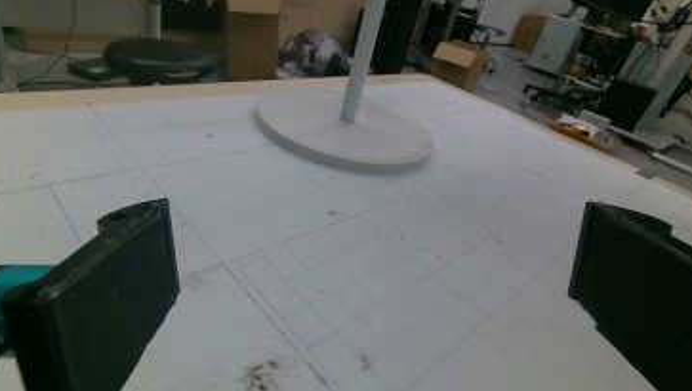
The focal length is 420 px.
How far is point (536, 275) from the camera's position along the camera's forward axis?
0.330 metres

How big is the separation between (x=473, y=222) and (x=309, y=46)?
8.286 ft

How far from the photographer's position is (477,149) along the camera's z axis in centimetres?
54.0

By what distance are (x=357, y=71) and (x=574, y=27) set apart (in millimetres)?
3965

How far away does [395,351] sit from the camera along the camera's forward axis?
0.762ft

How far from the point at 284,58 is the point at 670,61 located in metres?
2.809

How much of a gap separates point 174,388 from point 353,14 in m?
3.337

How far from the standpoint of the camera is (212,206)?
0.998ft

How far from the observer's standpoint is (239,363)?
0.663 feet

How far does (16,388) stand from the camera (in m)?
0.166

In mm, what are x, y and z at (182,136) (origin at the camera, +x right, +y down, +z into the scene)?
(-156, -56, 386)

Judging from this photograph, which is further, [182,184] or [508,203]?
[508,203]

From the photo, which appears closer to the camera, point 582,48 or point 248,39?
point 248,39

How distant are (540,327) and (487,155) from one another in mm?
294

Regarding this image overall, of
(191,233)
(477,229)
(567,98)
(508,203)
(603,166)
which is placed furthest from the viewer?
(567,98)

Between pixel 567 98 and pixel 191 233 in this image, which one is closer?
pixel 191 233

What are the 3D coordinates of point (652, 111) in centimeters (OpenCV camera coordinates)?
(238.2, -65.2, 327.2)

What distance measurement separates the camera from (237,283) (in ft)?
0.807

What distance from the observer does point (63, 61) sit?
77.85 inches

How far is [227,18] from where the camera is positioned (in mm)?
2172

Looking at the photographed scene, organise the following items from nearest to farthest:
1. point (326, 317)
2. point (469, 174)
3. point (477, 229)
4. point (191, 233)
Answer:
1. point (326, 317)
2. point (191, 233)
3. point (477, 229)
4. point (469, 174)

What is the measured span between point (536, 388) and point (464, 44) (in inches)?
126.65

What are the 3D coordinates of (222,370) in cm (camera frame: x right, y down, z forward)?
(-6.0, 8.4, 19.6)
